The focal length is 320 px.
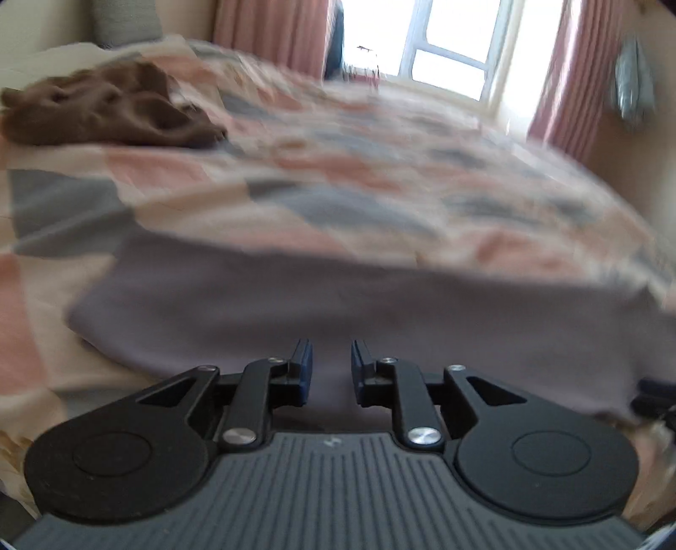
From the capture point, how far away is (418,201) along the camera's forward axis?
385 millimetres

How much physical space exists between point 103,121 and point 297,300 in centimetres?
31.4

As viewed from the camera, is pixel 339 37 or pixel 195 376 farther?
pixel 339 37

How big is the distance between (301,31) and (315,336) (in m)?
1.861

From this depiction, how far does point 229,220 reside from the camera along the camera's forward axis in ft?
0.842

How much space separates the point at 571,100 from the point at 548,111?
201mm

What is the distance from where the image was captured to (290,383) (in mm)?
92

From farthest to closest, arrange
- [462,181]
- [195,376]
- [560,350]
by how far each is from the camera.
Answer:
[462,181]
[560,350]
[195,376]

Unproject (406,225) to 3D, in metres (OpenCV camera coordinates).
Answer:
(0.073, -0.043, 0.304)

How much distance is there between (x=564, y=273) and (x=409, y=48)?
260.9 cm

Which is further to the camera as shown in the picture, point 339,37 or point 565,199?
point 339,37

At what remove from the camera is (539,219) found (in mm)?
436

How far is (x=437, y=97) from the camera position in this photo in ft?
7.422

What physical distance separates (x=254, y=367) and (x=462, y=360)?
14.3 cm

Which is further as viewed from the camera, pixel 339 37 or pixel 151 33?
pixel 339 37

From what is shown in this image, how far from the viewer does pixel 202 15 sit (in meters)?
1.273

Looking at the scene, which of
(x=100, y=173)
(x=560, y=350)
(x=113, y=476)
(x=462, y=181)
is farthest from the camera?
(x=462, y=181)

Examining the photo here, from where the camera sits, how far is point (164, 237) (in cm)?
20.3

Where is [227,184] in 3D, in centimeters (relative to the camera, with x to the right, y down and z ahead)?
(-10.6, -8.6, 29.9)

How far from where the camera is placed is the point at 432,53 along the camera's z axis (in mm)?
2089

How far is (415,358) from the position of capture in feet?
0.588

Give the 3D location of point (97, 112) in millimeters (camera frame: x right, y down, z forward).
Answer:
(-273, -181, 253)
